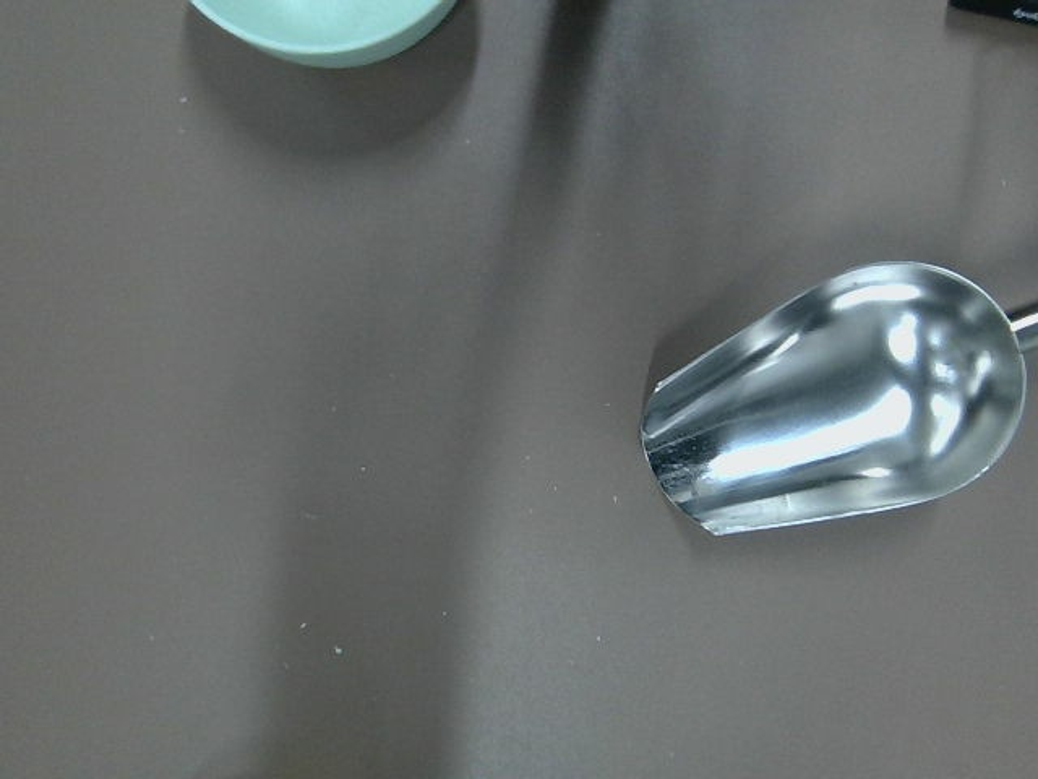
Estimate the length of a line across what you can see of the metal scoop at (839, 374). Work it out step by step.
Actual span ≈ 9.4 cm
Edges: (822, 284), (866, 512)
Span in pixels = √((866 − 822)² + (512 − 284)²) = 232 px
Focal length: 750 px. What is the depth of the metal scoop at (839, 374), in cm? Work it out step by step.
Distance = focal length × actual span ÷ span in pixels = 750 × 9.4 ÷ 232 = 30.4 cm
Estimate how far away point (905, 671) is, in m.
0.334
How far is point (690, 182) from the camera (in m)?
0.337
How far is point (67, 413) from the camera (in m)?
0.343
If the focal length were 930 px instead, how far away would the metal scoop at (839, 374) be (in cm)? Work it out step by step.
Distance = focal length × actual span ÷ span in pixels = 930 × 9.4 ÷ 232 = 37.7 cm
